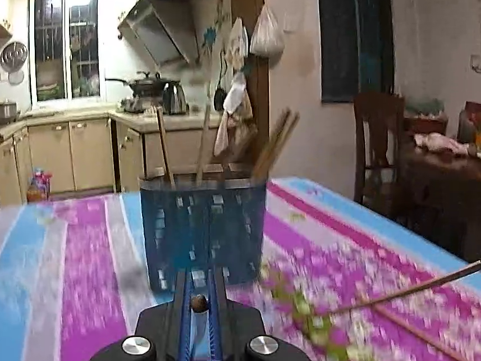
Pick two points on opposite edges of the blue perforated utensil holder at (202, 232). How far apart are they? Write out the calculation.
Actual size ≈ 14.2 cm
Opposite edges: (144, 237), (263, 235)
Size in pixels = sqrt((263 - 144)^2 + (237 - 235)^2) = 119 px
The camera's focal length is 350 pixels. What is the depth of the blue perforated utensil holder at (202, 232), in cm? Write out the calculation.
Depth = focal length * actual size / size in pixels = 350 * 14.2 / 119 = 41.8 cm
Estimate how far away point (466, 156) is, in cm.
107.3
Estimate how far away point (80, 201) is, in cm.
75.4
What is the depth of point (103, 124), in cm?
302.2
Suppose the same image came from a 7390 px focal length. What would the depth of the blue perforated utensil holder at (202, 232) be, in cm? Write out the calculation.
Depth = focal length * actual size / size in pixels = 7390 * 14.2 / 119 = 881.8 cm
